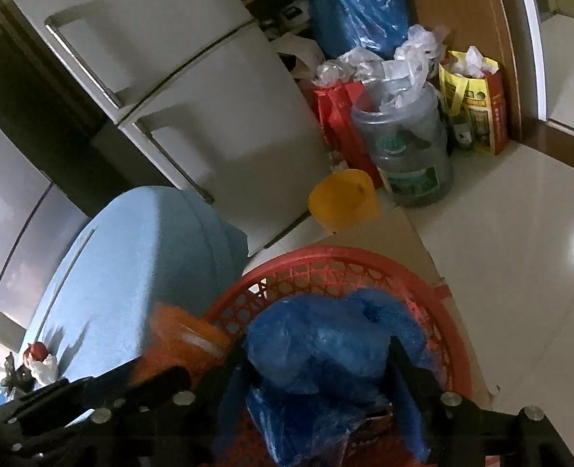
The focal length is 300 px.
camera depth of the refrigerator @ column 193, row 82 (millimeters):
746
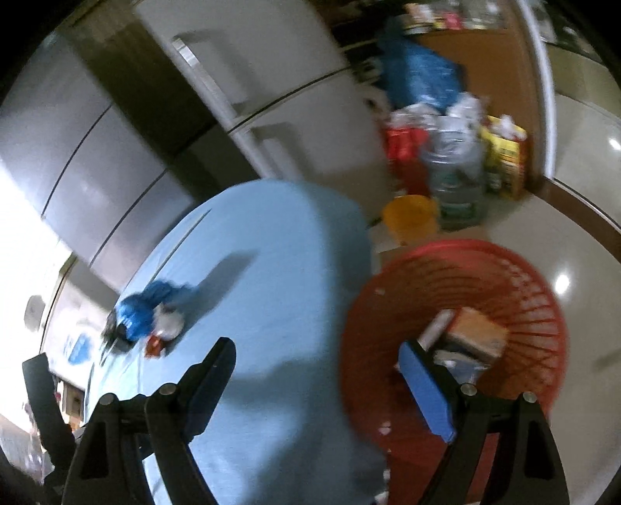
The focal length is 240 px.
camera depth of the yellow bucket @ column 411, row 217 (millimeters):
834
